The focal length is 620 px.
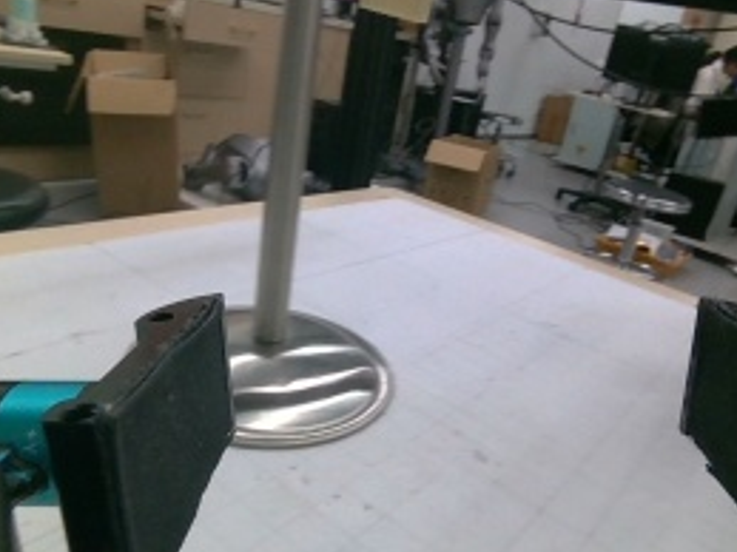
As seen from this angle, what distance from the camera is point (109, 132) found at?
2112mm

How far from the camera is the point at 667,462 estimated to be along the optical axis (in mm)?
329

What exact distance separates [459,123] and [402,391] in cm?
359.2

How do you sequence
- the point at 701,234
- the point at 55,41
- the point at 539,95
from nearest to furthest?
the point at 55,41, the point at 701,234, the point at 539,95

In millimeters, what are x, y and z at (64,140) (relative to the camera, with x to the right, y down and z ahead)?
(-1123, -497, 2355)

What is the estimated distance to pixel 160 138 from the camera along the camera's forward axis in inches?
86.06

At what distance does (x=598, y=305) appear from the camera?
0.54m

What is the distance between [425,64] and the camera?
3.67 m

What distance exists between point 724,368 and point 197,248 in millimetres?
461

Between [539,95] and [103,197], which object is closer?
[103,197]

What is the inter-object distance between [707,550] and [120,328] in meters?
0.33

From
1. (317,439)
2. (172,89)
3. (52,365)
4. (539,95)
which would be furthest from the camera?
(539,95)

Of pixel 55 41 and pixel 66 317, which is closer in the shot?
pixel 66 317

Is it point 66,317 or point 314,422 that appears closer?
point 314,422

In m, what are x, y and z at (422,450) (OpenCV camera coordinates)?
(0.027, 0.088, 0.305)

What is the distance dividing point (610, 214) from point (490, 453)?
11.181ft

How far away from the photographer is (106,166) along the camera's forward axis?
7.097 ft

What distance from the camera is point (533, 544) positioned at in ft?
0.84

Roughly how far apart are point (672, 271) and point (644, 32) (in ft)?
4.69

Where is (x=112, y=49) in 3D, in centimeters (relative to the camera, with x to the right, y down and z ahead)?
(-102.8, -90.9, 257.0)

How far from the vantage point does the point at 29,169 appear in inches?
90.54

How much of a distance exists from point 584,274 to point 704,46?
3242mm

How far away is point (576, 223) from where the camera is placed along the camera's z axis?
322.4 cm
